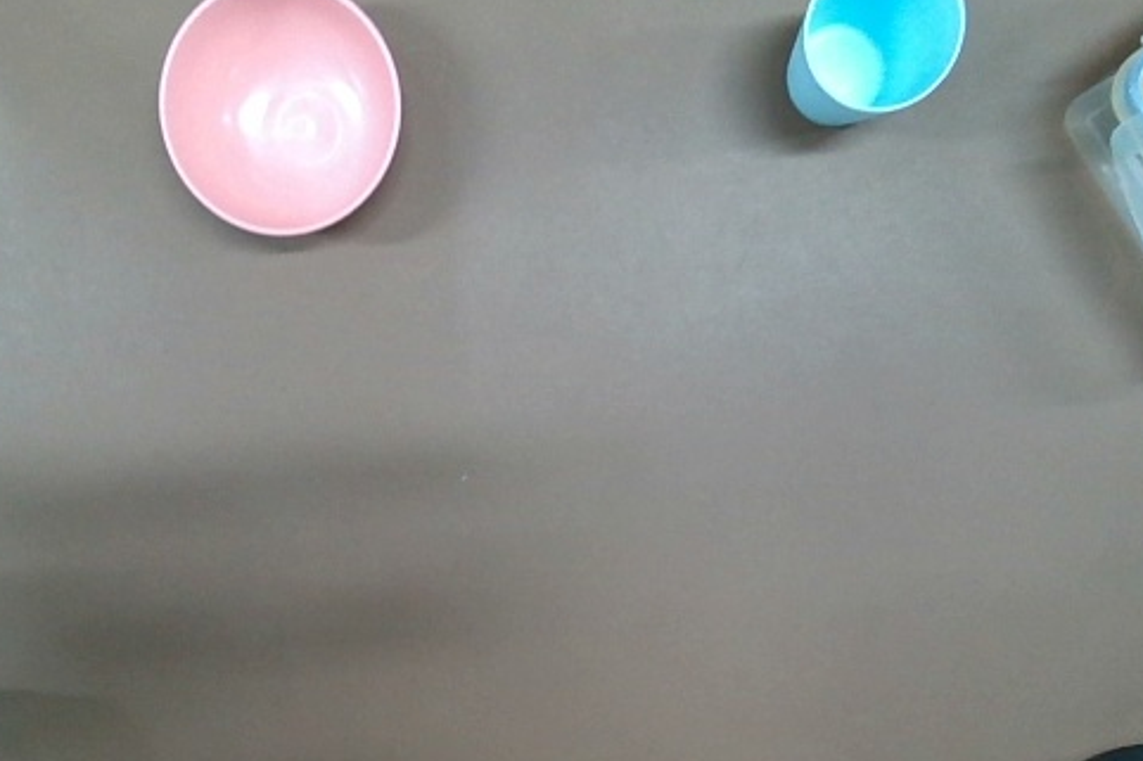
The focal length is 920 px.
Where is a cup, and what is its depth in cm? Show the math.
Pixel: (883, 27)
Endpoints: (808, 14), (951, 65)
Size in the image = sqrt((951 - 808)^2 + (65 - 14)^2) = 152 px
True size: about 8.1 cm
Distance from the camera = focal length * true size / size in the image = 920 * 8.1 / 152 = 49.0 cm
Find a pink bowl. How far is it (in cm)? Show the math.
Pixel: (276, 86)
Endpoints: (160, 105), (399, 105)
Size in the image = 399 - 160 = 239 px
True size: about 13.3 cm
Distance from the camera = focal length * true size / size in the image = 920 * 13.3 / 239 = 51.2 cm
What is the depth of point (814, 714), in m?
0.590
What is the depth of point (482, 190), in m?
0.546
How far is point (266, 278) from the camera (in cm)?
56.6
